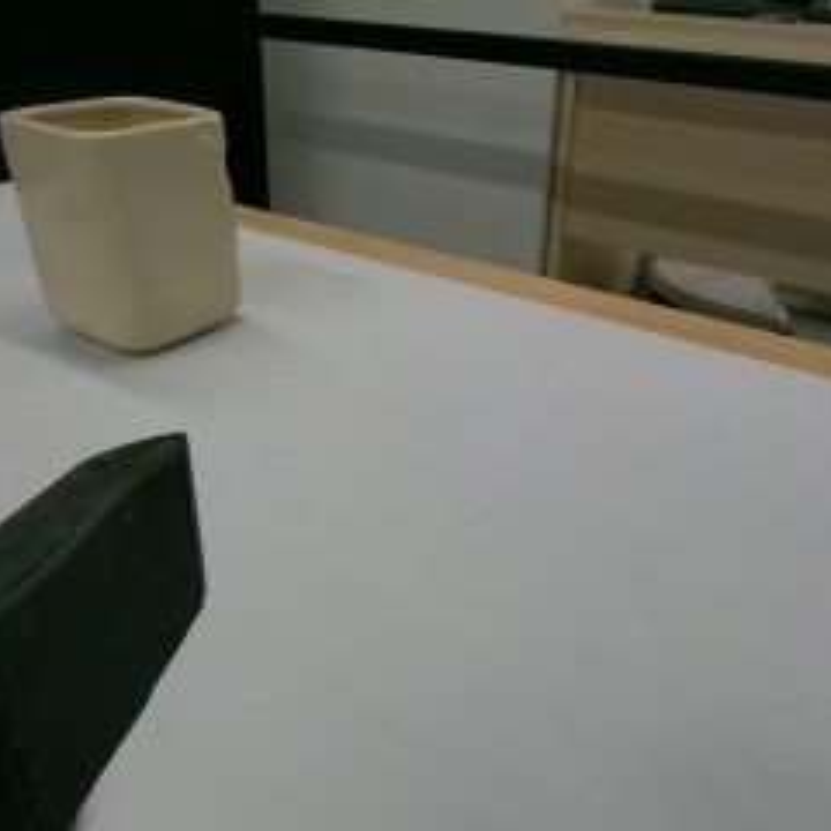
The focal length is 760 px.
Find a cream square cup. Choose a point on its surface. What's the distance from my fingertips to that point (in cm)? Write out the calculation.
Where the fingertips would meet: at (536, 458), depth ≈ 11.2 cm
Cream square cup: at (119, 171), depth ≈ 32.5 cm
Forward = object depth - fingertip depth = 32.5 - 11.2 = 21.3 cm
Right of the fingertips ≈ -16.4 cm
Down from the fingertips ≈ -11.2 cm
Distance = √(forward² + right² + down²) = √(21.3² + (-16.4)² + (-11.2)²) = 29.1 cm
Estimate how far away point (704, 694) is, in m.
0.211
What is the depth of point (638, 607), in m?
0.239
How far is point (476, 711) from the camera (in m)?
0.202
